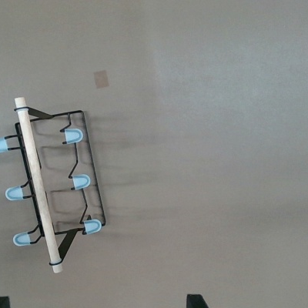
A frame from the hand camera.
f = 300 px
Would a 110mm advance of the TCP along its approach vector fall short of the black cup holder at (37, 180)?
yes

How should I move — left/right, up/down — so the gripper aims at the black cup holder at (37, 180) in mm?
100mm to the left and 51mm up, roughly.

